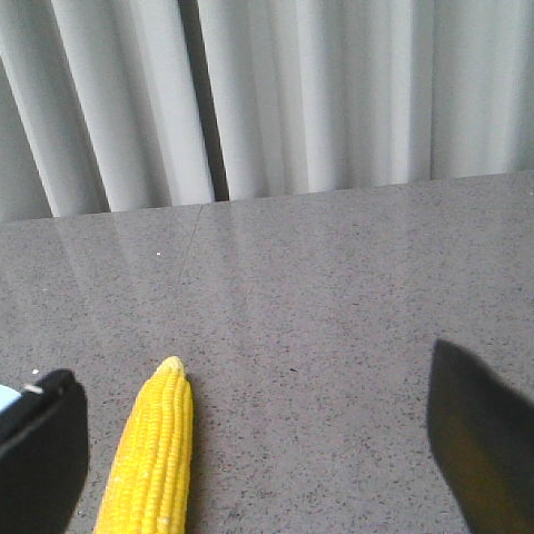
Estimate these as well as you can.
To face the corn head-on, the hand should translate 6.3 cm to the left and 16.6 cm down.
